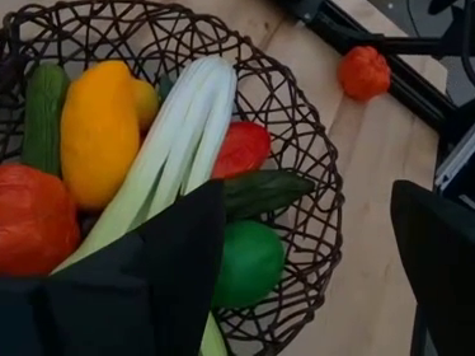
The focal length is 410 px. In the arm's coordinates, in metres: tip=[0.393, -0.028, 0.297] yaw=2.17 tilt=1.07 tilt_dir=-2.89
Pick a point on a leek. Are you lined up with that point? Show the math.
Leek: at (175, 146)
Going straight down, the gripper lands at: (92, 347)
Offset right in the picture: about 0.011 m
Offset up in the picture: about 0.130 m
Picture right, in the arm's axes = (cos(yaw), sin(yaw)) = (cos(2.17), sin(2.17)) = (-0.564, 0.826)
Picture up, in the arm's axes = (-sin(yaw), cos(yaw)) = (-0.826, -0.564)
Move = offset right * picture right + offset up * picture up = 0.011 * (-0.564, 0.826) + 0.130 * (-0.826, -0.564) = (-0.114, -0.064) m
Target = tip + move = (0.393, -0.028) + (-0.114, -0.064) = (0.279, -0.092) m
Length of the move = sqrt((-0.114)^2 + (-0.064)^2) = 0.131 m
Lined up (within 0.02 m)? 0.131 >= 0.02, so no
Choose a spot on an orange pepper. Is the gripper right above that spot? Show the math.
Orange pepper: at (15, 218)
Going straight down, the gripper lands at: (92, 347)
Offset right in the picture: about -0.077 m
Offset up in the picture: about 0.049 m
Picture right, in the arm's axes = (cos(yaw), sin(yaw)) = (cos(2.17), sin(2.17)) = (-0.564, 0.826)
Picture up, in the arm's axes = (-sin(yaw), cos(yaw)) = (-0.826, -0.564)
Move = offset right * picture right + offset up * picture up = -0.077 * (-0.564, 0.826) + 0.049 * (-0.826, -0.564) = (0.003, -0.091) m
Target = tip + move = (0.393, -0.028) + (0.003, -0.091) = (0.396, -0.119) m
Length of the move = sqrt(0.003^2 + (-0.091)^2) = 0.091 m
Lined up (within 0.02 m)? 0.091 >= 0.02, so no
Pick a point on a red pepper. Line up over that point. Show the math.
Red pepper: at (240, 146)
Going straight down, the gripper lands at: (92, 347)
Offset right in the picture: about 0.075 m
Offset up in the picture: about 0.162 m
Picture right, in the arm's axes = (cos(yaw), sin(yaw)) = (cos(2.17), sin(2.17)) = (-0.564, 0.826)
Picture up, in the arm's axes = (-sin(yaw), cos(yaw)) = (-0.826, -0.564)
Move = offset right * picture right + offset up * picture up = 0.075 * (-0.564, 0.826) + 0.162 * (-0.826, -0.564) = (-0.176, -0.029) m
Target = tip + move = (0.393, -0.028) + (-0.176, -0.029) = (0.217, -0.057) m
Length of the move = sqrt((-0.176)^2 + (-0.029)^2) = 0.178 m
Lined up to begin with (within 0.02 m)? 0.178 >= 0.02, so no
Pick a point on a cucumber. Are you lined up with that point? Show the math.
Cucumber: at (41, 120)
Going straight down, the gripper lands at: (92, 347)
Offset right in the picture: about -0.087 m
Offset up in the picture: about 0.144 m
Picture right, in the arm's axes = (cos(yaw), sin(yaw)) = (cos(2.17), sin(2.17)) = (-0.564, 0.826)
Picture up, in the arm's axes = (-sin(yaw), cos(yaw)) = (-0.826, -0.564)
Move = offset right * picture right + offset up * picture up = -0.087 * (-0.564, 0.826) + 0.144 * (-0.826, -0.564) = (-0.070, -0.153) m
Target = tip + move = (0.393, -0.028) + (-0.070, -0.153) = (0.323, -0.181) m
Length of the move = sqrt((-0.070)^2 + (-0.153)^2) = 0.168 m
Lined up (within 0.02 m)? 0.168 >= 0.02, so no
